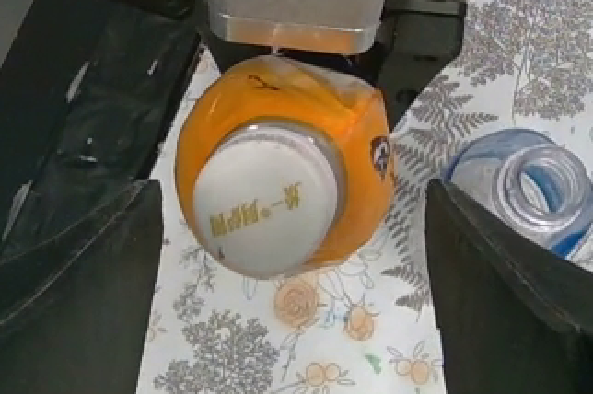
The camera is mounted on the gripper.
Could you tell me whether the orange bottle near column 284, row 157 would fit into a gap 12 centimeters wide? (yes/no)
Yes
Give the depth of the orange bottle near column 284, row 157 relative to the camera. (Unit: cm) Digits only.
14.7
